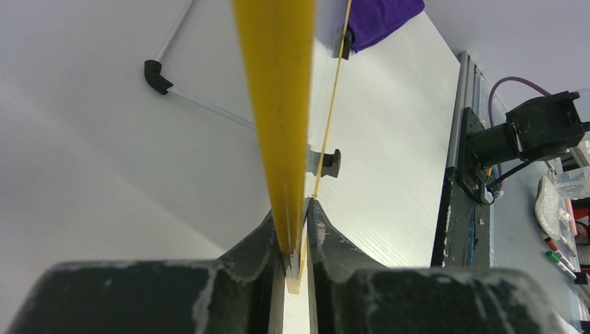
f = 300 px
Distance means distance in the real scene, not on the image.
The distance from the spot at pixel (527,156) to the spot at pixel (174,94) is 49 cm.
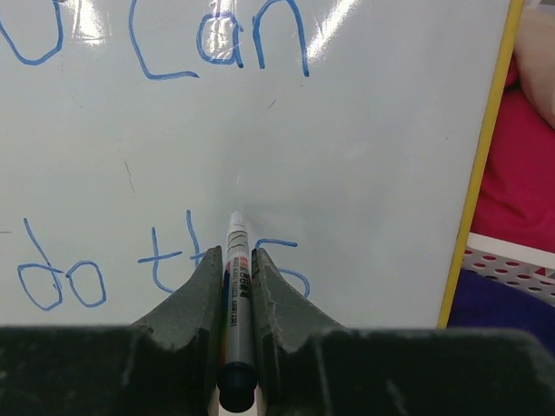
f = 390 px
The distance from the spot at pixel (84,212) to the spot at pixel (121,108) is 7 cm.
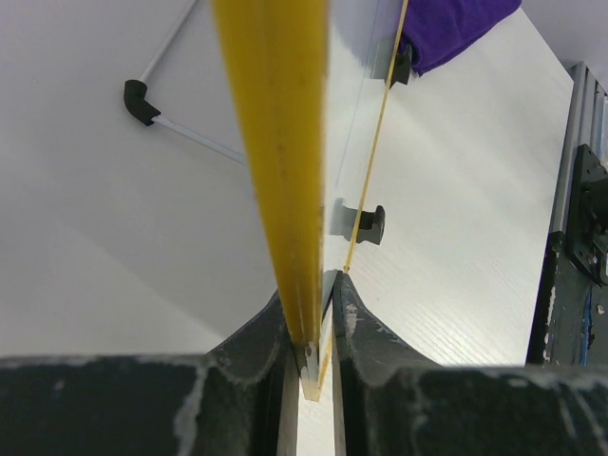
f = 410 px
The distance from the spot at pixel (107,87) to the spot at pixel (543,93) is 52 cm.
